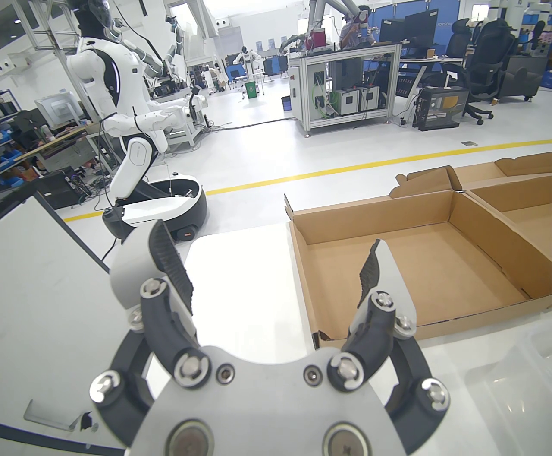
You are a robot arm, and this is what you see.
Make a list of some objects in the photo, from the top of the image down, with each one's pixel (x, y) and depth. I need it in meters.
1. blue partition panel: [375, 18]; 2.768 m
2. black computer monitor: [419, 28]; 2.128 m
3. black computer monitor: [392, 30]; 2.428 m
4. black office chair: [457, 46]; 3.052 m
5. black office chair: [268, 71]; 5.483 m
6. white humanoid robot: [110, 73]; 0.999 m
7. green trash bin: [250, 87]; 5.165 m
8. black computer tower: [436, 108]; 2.466 m
9. black computer tower: [55, 188]; 2.531 m
10. open cardboard box: [462, 267]; 0.313 m

